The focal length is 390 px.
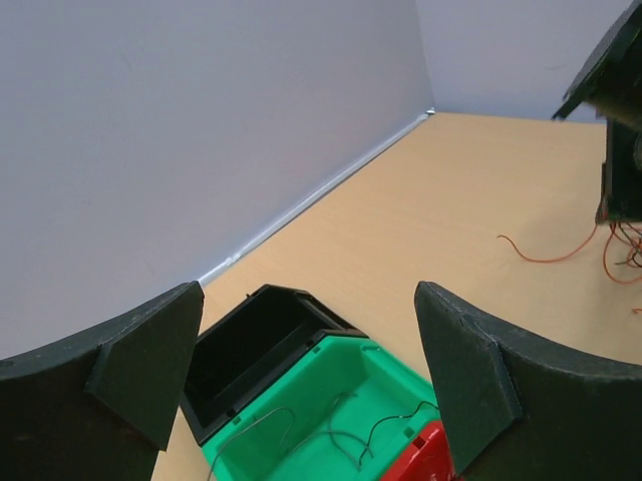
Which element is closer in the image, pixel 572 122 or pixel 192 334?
pixel 192 334

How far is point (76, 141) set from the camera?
489 mm

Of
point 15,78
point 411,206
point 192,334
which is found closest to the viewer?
point 192,334

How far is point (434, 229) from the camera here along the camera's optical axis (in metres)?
0.542

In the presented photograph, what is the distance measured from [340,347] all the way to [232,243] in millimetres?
368

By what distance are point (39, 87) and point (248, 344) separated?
1.255 feet

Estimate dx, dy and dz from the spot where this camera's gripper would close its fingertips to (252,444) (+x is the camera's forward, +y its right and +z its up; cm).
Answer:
(18.0, -5.5, -15.1)

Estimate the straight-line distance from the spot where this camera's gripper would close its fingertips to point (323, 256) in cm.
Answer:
43.4

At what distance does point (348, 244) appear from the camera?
584mm

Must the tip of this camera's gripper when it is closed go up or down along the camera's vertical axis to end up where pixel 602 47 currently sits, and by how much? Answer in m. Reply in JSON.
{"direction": "up", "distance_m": 0.132}

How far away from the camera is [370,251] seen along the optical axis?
1.820ft

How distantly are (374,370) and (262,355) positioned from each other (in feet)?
0.481

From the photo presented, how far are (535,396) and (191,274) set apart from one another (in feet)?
2.068

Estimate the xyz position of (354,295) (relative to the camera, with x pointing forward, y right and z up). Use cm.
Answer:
(49.9, 3.9, -6.2)

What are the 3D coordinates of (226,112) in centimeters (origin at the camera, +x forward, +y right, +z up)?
(59.3, -14.8, 20.2)

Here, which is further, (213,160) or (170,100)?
(213,160)

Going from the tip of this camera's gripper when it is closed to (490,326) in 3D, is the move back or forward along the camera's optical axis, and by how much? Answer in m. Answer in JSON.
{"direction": "back", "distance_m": 0.052}

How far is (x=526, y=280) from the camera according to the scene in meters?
0.427

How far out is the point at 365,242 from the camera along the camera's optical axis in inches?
22.63

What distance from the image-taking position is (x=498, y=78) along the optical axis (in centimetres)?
71.0

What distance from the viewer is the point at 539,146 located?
0.610 meters

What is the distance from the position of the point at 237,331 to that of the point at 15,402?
0.377 meters

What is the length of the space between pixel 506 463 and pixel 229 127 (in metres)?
0.598

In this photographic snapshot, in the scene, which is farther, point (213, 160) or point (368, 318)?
point (213, 160)

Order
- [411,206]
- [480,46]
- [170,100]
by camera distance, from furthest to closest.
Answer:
[480,46] → [411,206] → [170,100]

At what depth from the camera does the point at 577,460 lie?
61mm

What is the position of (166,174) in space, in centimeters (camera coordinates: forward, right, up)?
(56.9, -23.0, 10.4)
